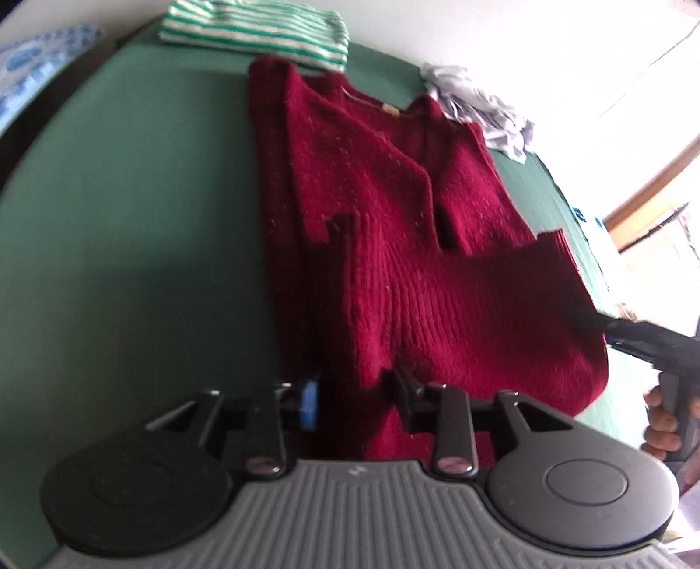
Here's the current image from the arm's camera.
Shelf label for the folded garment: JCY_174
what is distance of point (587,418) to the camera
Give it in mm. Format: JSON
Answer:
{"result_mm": 282}
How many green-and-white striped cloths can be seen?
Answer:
There is one green-and-white striped cloth.
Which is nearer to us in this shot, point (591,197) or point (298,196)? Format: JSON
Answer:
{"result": "point (298,196)"}
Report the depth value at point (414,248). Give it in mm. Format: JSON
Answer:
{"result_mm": 230}
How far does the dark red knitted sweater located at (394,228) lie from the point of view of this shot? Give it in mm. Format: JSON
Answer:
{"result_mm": 234}
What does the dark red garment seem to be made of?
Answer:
It seems to be made of knitted yarn, perhaps wool.
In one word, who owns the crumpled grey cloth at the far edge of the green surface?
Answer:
Unknown
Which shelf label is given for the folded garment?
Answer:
Shelf JCY_174
